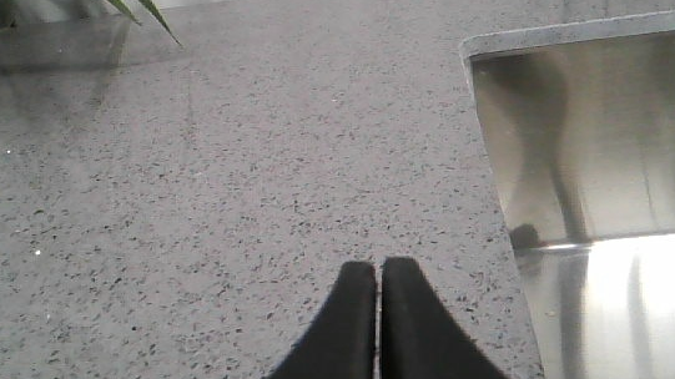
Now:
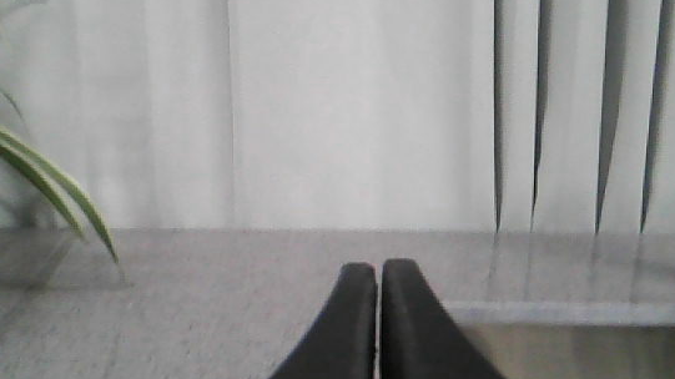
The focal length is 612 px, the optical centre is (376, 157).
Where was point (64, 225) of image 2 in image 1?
[114, 11]
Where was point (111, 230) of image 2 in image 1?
[161, 9]
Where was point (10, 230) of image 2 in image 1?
[65, 23]
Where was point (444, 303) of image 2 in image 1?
[516, 30]
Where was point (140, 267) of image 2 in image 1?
[197, 39]
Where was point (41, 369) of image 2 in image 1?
[120, 131]
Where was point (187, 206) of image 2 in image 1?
out of view
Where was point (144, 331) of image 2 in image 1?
[211, 90]
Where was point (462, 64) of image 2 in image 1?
out of view
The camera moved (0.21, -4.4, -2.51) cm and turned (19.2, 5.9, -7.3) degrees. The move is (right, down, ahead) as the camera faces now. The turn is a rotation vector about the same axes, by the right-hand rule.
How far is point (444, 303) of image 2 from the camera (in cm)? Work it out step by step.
In image 1: (516, 30)
Lens distortion: small
Corrected for the turn = (516, 30) rotated by (-19.2, -5.9, 7.3) degrees = (451, 252)
Parallax in y = 252 − 303 = -51 px
Pixels from centre = 252 − 157 = 95 px
Depth = (focal length × move down − pixels from centre × move ahead) ÷ parallax = (612 × (-4.4) − 95 × (-2.51)) ÷ (-51) = (-2692.8 − (-238.45)) ÷ (-51) = -2454.35 ÷ (-51) = 48.1 cm
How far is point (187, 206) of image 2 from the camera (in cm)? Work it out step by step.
In image 1: out of view, so can't triangulate
Depth by eye ≈ 63.4 cm
